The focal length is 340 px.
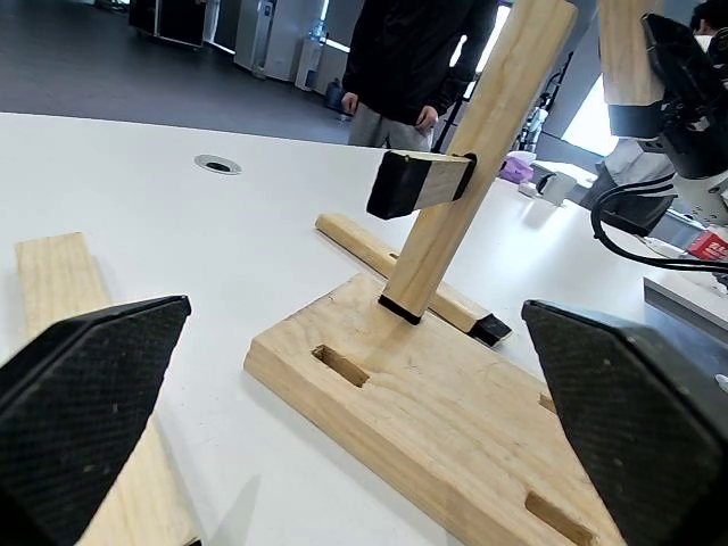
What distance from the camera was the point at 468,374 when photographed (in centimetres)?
24.0

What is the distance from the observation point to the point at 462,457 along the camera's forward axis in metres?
0.182

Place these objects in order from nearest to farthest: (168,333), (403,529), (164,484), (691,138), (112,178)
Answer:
(168,333)
(164,484)
(403,529)
(691,138)
(112,178)

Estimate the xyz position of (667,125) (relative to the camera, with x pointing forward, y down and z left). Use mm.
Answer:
(266, -128, -236)

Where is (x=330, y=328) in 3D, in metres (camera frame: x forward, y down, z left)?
(0.231, 0.025, 0.022)

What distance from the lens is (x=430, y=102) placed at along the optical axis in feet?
4.557

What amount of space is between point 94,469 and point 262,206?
0.377m

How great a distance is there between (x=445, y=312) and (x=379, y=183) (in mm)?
212

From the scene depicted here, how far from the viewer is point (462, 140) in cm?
22.7

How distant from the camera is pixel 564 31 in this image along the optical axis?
19.8 centimetres

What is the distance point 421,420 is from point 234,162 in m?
0.444

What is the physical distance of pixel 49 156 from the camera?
1.091ft

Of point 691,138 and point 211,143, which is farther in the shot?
point 211,143

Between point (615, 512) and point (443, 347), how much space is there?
7.80 inches

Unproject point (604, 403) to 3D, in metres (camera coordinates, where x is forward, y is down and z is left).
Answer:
(0.063, 0.021, -0.044)

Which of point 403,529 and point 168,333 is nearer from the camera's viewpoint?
point 168,333

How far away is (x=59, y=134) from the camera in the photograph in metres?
0.374

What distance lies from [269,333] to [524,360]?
0.250 metres

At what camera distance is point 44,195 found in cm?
28.4

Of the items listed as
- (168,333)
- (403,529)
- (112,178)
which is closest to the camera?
(168,333)

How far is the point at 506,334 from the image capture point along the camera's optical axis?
0.320m

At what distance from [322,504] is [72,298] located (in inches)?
6.67

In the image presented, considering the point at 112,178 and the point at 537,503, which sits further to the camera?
the point at 112,178
